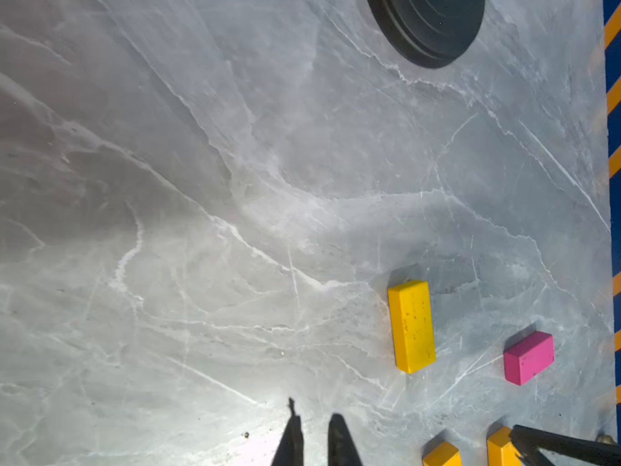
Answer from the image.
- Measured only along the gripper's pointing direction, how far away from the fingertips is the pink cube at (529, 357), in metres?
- 0.165 metres
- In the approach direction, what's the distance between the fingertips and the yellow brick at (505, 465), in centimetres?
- 11.4 centimetres
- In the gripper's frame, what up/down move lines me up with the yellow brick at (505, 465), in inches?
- Down 8.1 inches
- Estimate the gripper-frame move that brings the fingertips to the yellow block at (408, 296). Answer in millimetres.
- Right 65 millimetres / down 35 millimetres / forward 125 millimetres
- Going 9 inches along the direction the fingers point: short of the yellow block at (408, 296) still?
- No
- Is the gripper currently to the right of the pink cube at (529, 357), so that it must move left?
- No
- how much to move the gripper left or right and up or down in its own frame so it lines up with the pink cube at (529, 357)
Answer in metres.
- Right 0.207 metres / down 0.128 metres
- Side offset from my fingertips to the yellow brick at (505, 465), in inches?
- Right 7.0 inches
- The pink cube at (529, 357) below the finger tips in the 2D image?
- No
